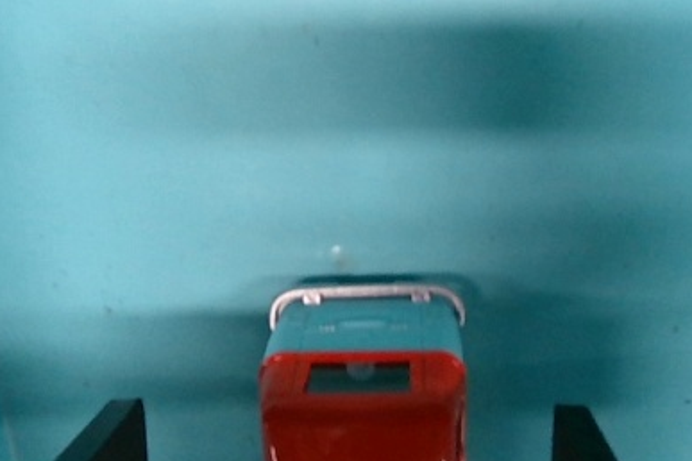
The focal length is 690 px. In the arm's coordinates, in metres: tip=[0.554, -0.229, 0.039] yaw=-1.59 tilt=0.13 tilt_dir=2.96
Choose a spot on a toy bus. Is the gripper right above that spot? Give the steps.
Toy bus: pixel (363, 365)
Spot straight below the gripper: (355, 422)
Error right in the picture ≈ 0.003 m
Error up in the picture ≈ 0.015 m
Picture right, in the arm's axes = (cos(yaw), sin(yaw)) = (cos(-1.59), sin(-1.59)) = (-0.019, -1.000)
Picture up, in the arm's axes = (-sin(yaw), cos(yaw)) = (1.000, -0.019)
Move = error right · picture right + error up · picture up = 0.003 · (-0.019, -1.000) + 0.015 · (1.000, -0.019) = (0.015, -0.003) m
Target = tip + move = (0.554, -0.229) + (0.015, -0.003) = (0.569, -0.232) m
Distance to move = √(0.015² + (-0.003)²) = 0.015 m
Lined up (within 0.02 m)? 0.015 < 0.02, so yes
